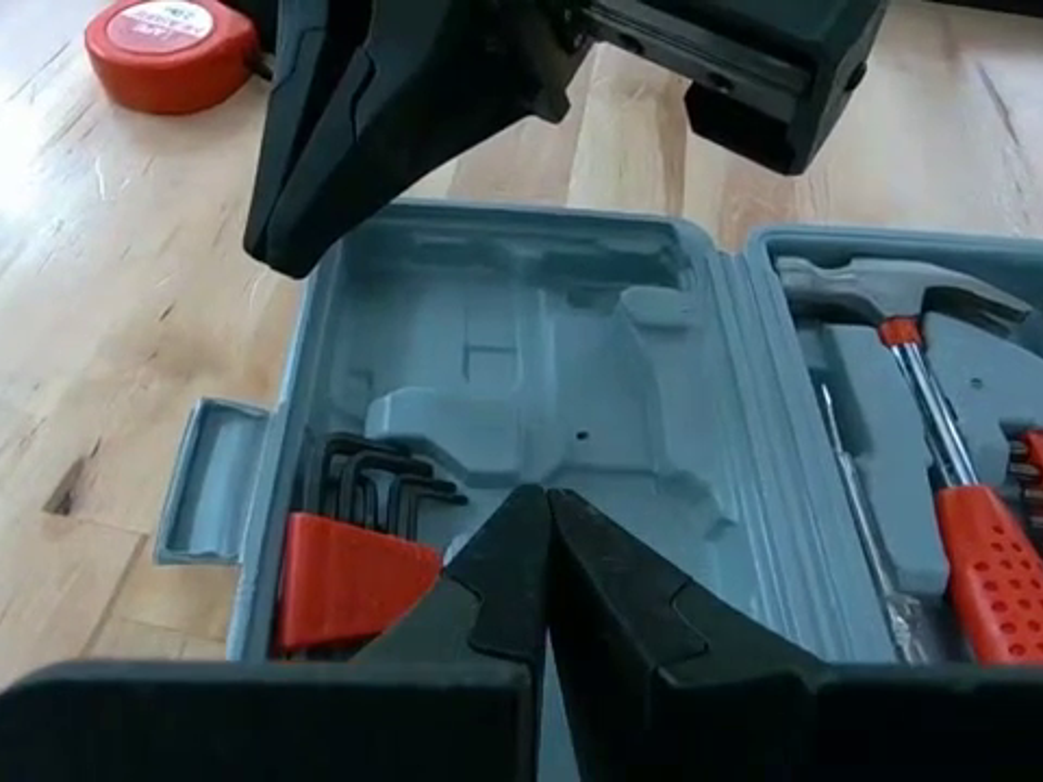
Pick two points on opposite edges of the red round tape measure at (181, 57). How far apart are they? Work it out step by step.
True size ≈ 6.1 cm
Endpoints: (90, 57), (250, 57)
Size in pixels = 250 - 90 = 160 px
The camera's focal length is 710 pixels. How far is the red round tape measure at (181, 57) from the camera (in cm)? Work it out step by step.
Distance = focal length · true size / size in pixels = 710 · 6.1 / 160 = 27.1 cm
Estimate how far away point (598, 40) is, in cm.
15.1
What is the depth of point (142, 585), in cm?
17.6
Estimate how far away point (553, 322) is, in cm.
22.4
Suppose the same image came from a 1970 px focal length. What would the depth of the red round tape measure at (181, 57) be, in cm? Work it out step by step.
Distance = focal length · true size / size in pixels = 1970 · 6.1 / 160 = 75.1 cm
